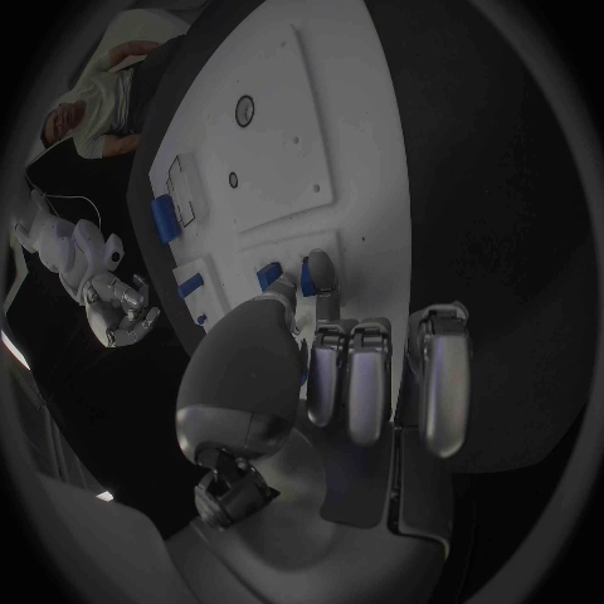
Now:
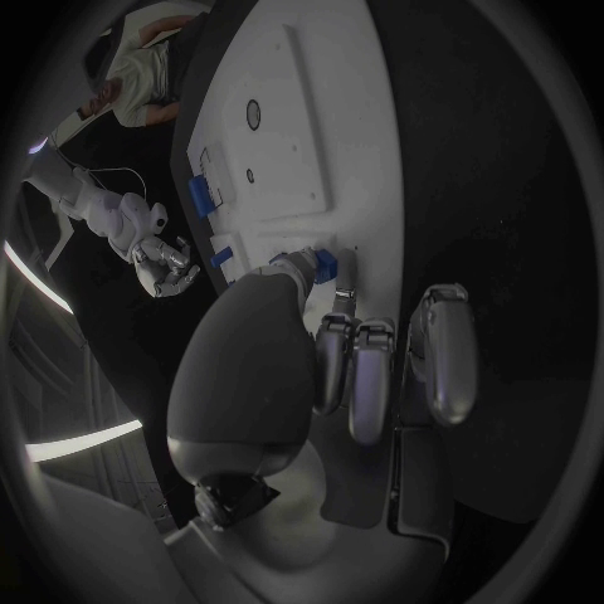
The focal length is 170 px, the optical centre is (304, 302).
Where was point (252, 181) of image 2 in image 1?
[235, 186]
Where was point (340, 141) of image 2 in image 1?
[346, 134]
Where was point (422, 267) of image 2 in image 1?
[427, 246]
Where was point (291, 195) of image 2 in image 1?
[288, 192]
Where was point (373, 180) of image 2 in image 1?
[380, 169]
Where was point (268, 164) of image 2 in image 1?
[260, 161]
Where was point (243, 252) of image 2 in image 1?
[216, 277]
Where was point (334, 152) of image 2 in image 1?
[338, 145]
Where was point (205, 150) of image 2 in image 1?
[177, 159]
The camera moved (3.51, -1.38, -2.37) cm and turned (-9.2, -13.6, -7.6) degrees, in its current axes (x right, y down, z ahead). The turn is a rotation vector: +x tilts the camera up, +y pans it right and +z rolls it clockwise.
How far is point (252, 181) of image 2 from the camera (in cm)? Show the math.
Same point in image 1: (235, 186)
Lens distortion: too large to triangulate
Depth ~ 15.3 cm
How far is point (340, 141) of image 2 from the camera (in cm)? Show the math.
Same point in image 1: (346, 134)
Lens distortion: too large to triangulate
Depth ~ 8.7 cm
